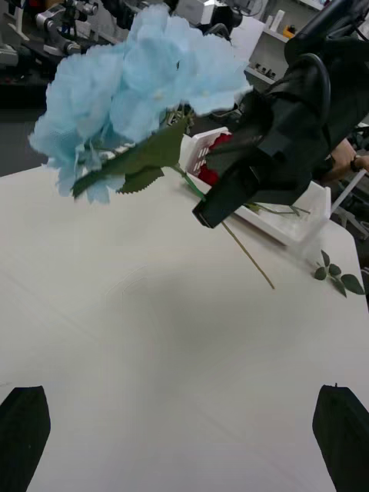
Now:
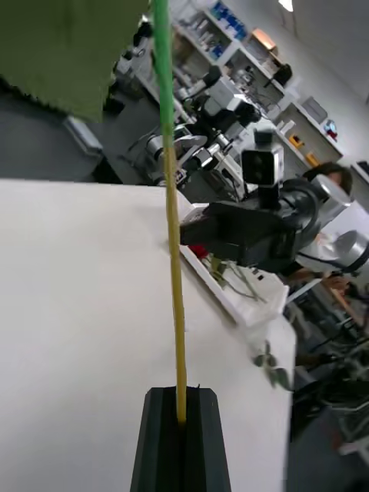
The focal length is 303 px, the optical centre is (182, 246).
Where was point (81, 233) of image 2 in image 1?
[89, 207]
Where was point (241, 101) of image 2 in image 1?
[215, 7]
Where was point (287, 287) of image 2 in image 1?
[327, 188]
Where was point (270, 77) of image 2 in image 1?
out of view
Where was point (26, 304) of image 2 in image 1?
[53, 294]
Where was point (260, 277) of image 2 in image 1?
hidden
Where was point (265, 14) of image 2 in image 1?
out of view
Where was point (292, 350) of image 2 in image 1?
[353, 253]
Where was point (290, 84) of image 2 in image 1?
out of view
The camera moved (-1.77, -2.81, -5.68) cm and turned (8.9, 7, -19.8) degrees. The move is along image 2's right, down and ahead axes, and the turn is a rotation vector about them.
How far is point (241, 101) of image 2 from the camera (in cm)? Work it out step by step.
Same point in image 1: (215, 7)
Lens distortion: too large to triangulate
Estimated depth ≈ 213.9 cm
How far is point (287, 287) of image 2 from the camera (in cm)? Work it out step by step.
Same point in image 1: (327, 188)
Lens distortion: small
With the camera's turn undone = (327, 188) rotated by (-8.9, -7, 19.8) degrees = (286, 280)
Parallax in y = 280 − 287 = -7 px, too small to triangulate
Estimated depth ≈ 94.9 cm
